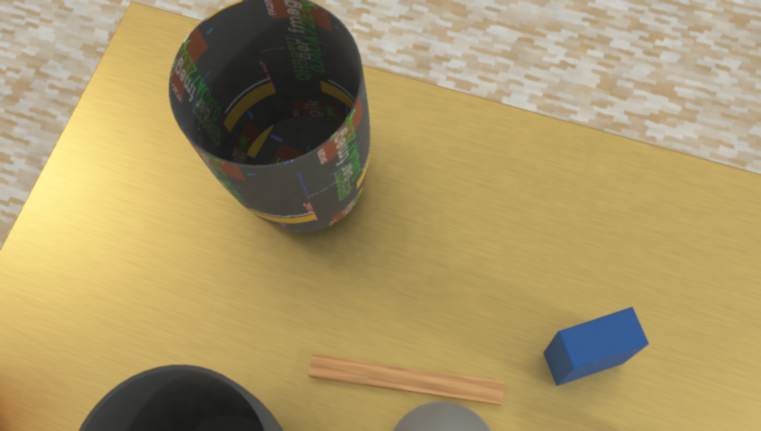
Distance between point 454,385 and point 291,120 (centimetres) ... 19.0
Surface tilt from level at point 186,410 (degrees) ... 80
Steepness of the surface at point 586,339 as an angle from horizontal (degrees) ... 0
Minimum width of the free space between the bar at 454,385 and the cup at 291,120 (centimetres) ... 7.2
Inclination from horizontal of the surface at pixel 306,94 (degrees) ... 83
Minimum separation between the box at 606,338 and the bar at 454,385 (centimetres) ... 2.6
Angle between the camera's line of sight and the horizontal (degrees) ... 70
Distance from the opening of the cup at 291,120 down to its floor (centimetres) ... 11.2
